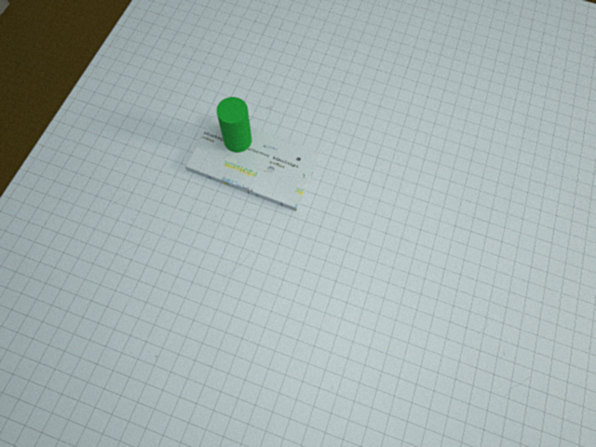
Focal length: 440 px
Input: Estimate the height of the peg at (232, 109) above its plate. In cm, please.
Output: 5cm.
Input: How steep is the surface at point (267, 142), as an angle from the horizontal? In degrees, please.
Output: 0°.
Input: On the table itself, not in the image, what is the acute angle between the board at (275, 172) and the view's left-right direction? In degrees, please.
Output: 22°.
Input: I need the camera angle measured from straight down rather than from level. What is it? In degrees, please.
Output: 21°.
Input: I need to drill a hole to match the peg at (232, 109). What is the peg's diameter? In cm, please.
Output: 3cm.
